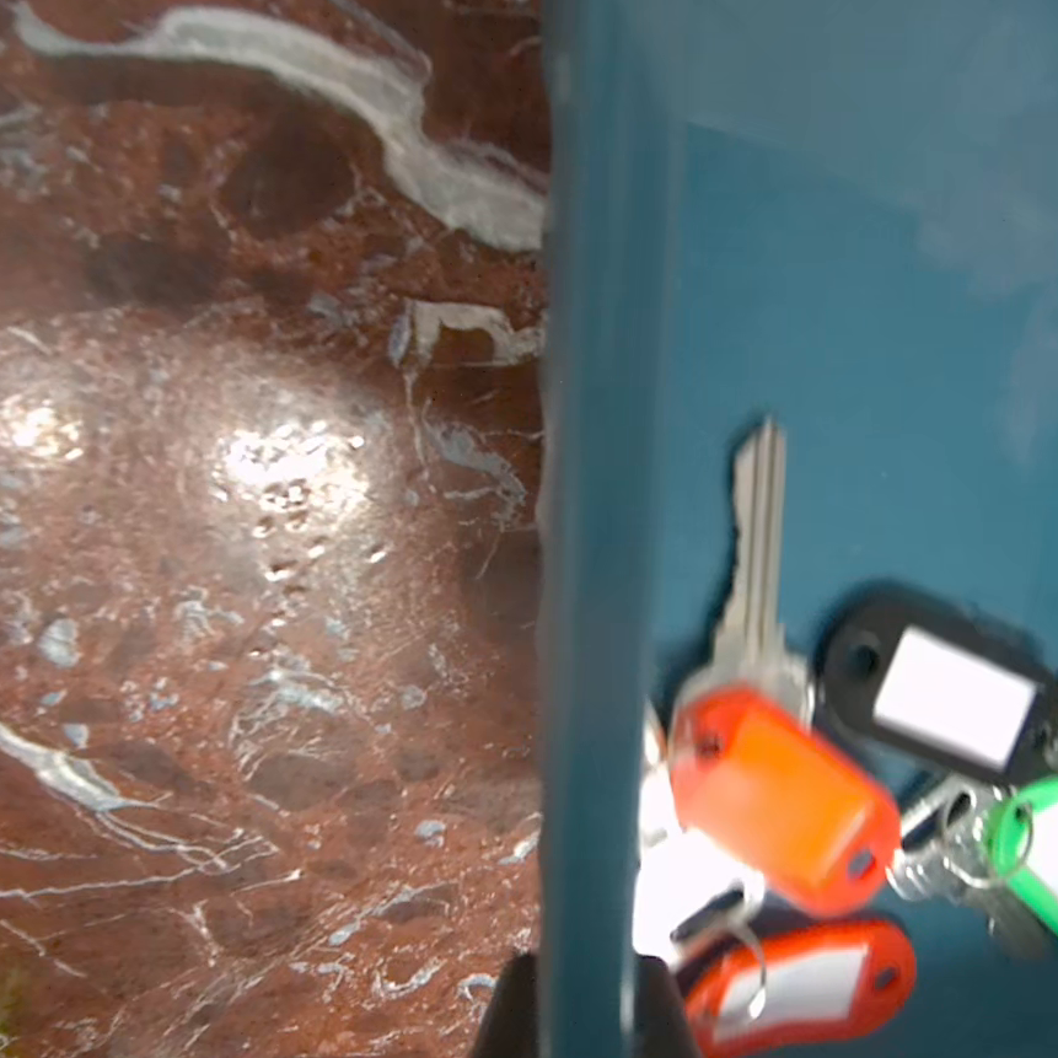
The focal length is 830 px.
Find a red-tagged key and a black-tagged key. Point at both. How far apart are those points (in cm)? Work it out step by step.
Red-tagged key: at (855, 972), depth ≈ 15.2 cm
Black-tagged key: at (929, 685), depth ≈ 13.5 cm
Gap across the image ≈ 5.3 cm
Depth gap = 15.2 - 13.5 = 1.7 cm
Distance = √(gap across the image² + depth gap²) = √(5.3² + 1.7²) = 5.6 cm
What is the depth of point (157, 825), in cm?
15.9
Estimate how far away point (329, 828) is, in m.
0.173
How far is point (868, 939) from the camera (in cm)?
15.1
